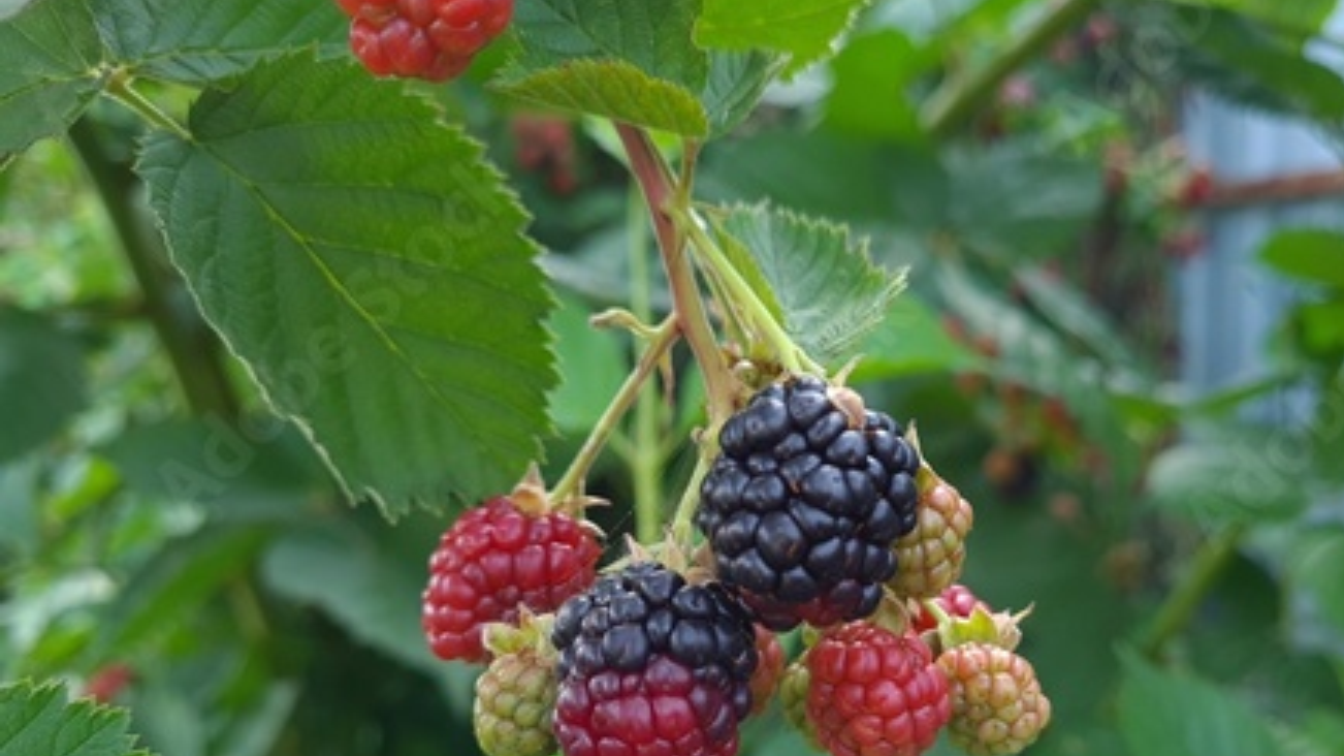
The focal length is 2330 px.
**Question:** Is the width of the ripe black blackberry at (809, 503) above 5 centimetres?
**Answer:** no

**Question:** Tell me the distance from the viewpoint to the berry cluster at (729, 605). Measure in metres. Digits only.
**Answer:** 0.248

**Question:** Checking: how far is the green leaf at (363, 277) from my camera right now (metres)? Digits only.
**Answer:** 0.252

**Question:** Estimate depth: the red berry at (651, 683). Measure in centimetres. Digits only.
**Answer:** 23.5

